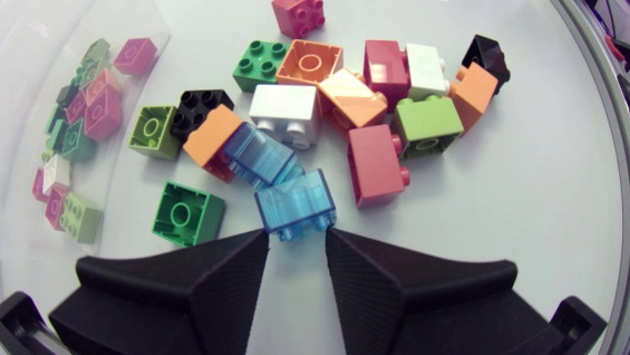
Input: Give me the range from the camera to the surface at x=174, y=170. Tell me briefly.
Output: Maybe 15.2 centimetres.
Input: how far away is the surface at x=202, y=159 from the camera in this shot
Tell me briefly.
Output: Somewhere near 11.6 centimetres.
Input: Next: the translucent blue brick at pixel x=294, y=203 or the surface at x=429, y=155, which is closer to the camera? Tell me briefly.
Output: Going with the translucent blue brick at pixel x=294, y=203.
